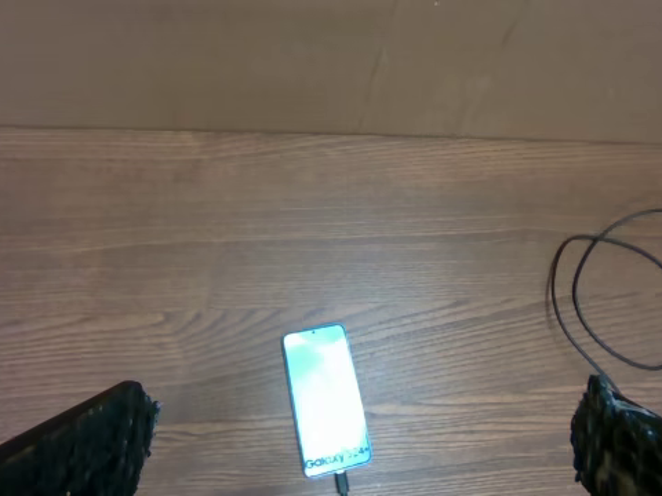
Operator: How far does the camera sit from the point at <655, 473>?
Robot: Looks like 69 millimeters.
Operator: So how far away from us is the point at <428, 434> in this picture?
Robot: It's roughly 512 millimeters from the lens.
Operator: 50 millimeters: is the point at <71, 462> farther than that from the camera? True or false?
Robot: true
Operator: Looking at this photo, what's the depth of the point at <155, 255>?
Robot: Somewhere near 564 millimeters.
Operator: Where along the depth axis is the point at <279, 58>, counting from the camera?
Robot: The depth is 529 millimeters.
